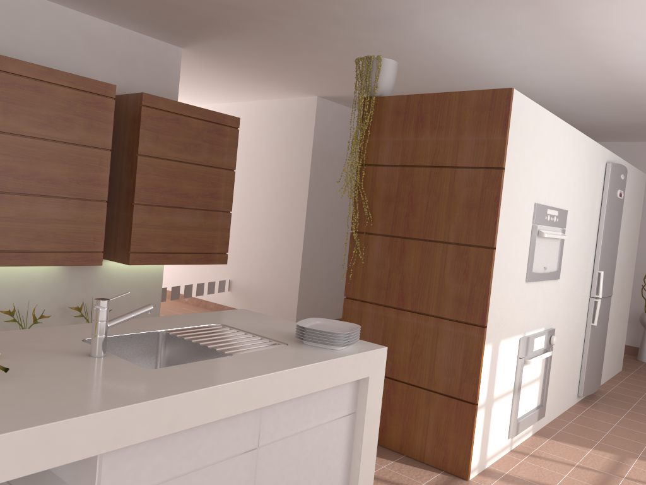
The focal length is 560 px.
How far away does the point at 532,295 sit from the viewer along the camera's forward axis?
333 centimetres

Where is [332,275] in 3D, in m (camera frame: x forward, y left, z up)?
(6.33, -0.10, -0.37)

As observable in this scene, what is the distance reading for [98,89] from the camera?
3.60 meters

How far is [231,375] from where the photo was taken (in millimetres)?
1614

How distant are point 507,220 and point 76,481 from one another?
2.29m

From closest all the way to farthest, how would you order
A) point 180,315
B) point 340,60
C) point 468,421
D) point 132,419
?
1. point 132,419
2. point 180,315
3. point 468,421
4. point 340,60

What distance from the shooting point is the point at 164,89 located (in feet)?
14.4

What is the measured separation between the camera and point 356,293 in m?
3.33

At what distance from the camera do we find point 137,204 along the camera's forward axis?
12.9 feet

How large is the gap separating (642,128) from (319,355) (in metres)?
5.36

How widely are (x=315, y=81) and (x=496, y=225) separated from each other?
2.91m

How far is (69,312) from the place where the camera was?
399 centimetres

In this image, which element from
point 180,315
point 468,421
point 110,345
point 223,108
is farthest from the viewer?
point 223,108

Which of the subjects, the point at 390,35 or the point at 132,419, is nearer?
the point at 132,419

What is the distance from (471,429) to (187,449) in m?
1.81

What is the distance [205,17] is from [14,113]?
4.37ft

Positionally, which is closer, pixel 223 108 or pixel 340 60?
pixel 340 60

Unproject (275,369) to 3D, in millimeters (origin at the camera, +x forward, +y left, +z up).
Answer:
(1721, 147, -389)

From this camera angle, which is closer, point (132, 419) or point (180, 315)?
point (132, 419)

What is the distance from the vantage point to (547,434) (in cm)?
366

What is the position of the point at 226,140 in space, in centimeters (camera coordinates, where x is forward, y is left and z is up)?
(446, 77, 81)

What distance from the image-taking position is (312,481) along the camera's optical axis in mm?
1952

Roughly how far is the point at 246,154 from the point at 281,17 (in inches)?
119
